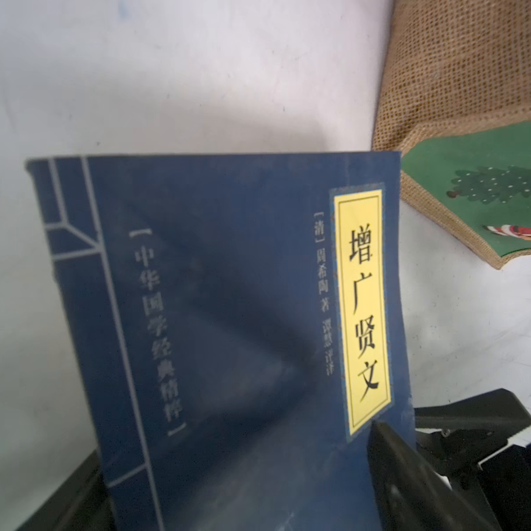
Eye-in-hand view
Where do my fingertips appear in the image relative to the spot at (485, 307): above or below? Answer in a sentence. In the image, the fingertips are below the spot at (485, 307).
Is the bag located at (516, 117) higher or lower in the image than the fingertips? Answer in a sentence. The bag located at (516, 117) is higher in the image.
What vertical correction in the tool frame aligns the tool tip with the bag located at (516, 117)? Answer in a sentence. I'd say 3 in up.
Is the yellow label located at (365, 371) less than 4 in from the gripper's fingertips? Yes
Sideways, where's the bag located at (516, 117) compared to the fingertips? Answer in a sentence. It comes to 4 in to the right.
